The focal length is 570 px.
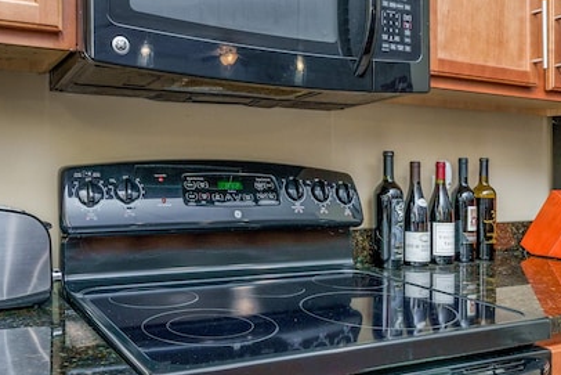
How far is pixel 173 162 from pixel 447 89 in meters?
0.68

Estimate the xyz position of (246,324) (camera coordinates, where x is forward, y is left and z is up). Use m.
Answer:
(0.94, 0.06, -0.23)

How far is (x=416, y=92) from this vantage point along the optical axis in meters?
1.26

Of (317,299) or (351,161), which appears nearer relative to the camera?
(317,299)

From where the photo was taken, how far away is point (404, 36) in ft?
4.03

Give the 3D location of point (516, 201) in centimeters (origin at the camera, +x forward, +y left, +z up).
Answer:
(194, -79, -5)

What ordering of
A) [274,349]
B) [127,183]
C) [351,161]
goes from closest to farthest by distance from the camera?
[274,349]
[127,183]
[351,161]

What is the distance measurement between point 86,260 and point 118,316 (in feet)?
0.86

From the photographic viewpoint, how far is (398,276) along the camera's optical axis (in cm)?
143

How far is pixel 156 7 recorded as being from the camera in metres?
0.96

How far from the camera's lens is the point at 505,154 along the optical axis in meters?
1.92

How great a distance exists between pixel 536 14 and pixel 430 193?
56 cm

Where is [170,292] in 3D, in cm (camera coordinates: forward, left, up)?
(118, 23, -22)

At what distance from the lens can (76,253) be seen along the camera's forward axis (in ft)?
3.86

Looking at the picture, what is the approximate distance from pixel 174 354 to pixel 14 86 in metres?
0.75

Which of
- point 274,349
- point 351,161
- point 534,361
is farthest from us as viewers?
point 351,161

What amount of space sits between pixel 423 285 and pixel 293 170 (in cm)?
41

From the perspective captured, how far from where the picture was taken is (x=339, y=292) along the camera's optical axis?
1207 mm

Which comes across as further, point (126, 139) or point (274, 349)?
point (126, 139)

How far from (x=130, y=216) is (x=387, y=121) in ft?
2.74

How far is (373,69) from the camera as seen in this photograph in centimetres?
119

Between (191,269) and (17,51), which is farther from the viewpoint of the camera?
(191,269)

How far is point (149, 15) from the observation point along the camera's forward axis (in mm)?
953
